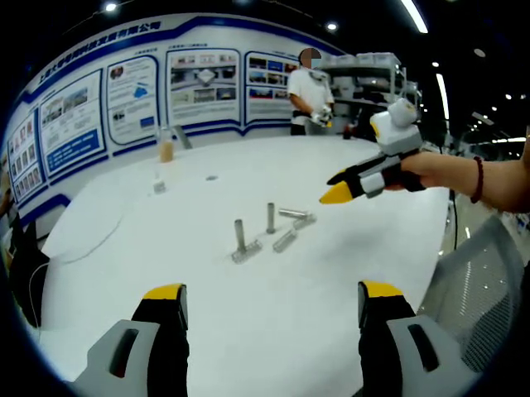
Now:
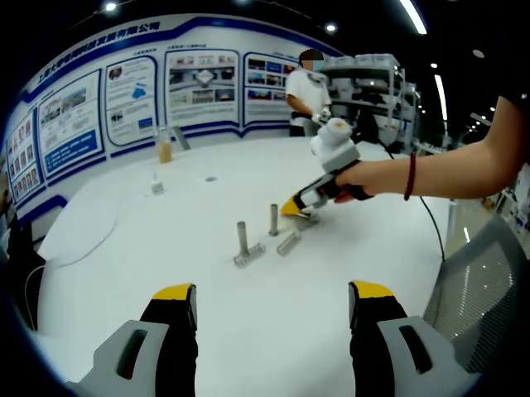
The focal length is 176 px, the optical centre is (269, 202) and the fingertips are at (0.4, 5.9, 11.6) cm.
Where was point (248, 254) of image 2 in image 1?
[246, 251]
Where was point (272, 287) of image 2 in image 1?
[267, 283]
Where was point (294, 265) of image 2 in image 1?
[291, 263]
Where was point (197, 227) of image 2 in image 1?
[197, 224]
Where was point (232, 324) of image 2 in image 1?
[227, 319]
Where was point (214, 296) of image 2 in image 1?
[210, 292]
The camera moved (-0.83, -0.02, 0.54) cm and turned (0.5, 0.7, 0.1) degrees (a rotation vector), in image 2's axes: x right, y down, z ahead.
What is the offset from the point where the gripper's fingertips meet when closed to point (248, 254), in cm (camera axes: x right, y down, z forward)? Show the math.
Same point in image 1: (246, 251)
Lens distortion: small
Corrected for the turn = (246, 251) rotated by (-0.5, -0.7, -0.1) degrees = (244, 253)
Parallax in x = 244 − 248 = -4 px, too small to triangulate
Depth by eye ≈ 25.8 cm
Right of the camera ≈ -3.1 cm
Down from the camera ≈ 7.9 cm
From the fingertips = (right, down, depth) − fingertips = (-3.1, 7.9, 25.8) − (0.4, 5.9, 11.6) = (-3.5, 2.0, 14.2) cm
Between the fingers? no
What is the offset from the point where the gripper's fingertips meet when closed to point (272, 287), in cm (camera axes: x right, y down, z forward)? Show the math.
Same point in image 1: (267, 283)
Lens distortion: small
Corrected for the turn = (267, 283) rotated by (-0.5, -0.7, -0.1) degrees = (265, 285)
Parallax in x = 265 − 272 = -7 px, too small to triangulate
Depth by eye ≈ 21.0 cm
Right of the camera ≈ 0.3 cm
Down from the camera ≈ 11.1 cm
From the fingertips = (right, down, depth) − fingertips = (0.3, 11.1, 21.0) − (0.4, 5.9, 11.6) = (-0.1, 5.2, 9.4) cm
Between the fingers? no
